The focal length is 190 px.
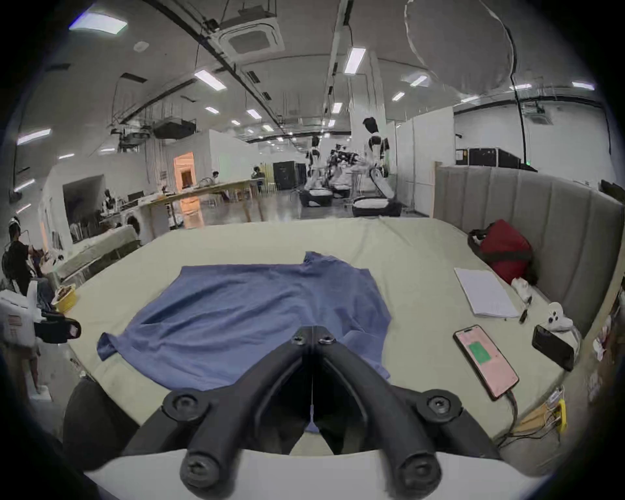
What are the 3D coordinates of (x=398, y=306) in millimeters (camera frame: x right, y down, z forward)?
(188, 122, 364)

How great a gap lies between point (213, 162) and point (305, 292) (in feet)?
24.058

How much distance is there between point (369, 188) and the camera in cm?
486.6

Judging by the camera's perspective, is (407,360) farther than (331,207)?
No

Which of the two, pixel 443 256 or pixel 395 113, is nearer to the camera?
pixel 443 256

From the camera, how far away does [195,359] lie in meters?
0.251

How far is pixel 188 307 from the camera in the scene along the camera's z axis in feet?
1.249

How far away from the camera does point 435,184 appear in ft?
3.101

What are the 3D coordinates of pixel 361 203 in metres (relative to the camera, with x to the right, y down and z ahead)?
(0.676, -0.642, 2.431)

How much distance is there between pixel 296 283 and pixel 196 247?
65.4cm

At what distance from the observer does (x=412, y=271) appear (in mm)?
485

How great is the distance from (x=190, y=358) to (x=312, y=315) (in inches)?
9.98

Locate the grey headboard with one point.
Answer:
(542,216)

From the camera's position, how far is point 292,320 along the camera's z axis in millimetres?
345

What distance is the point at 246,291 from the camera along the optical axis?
0.447 m

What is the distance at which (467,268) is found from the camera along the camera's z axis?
455 mm

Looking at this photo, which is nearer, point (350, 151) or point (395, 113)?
point (350, 151)

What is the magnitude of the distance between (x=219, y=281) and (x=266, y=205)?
14.785 ft
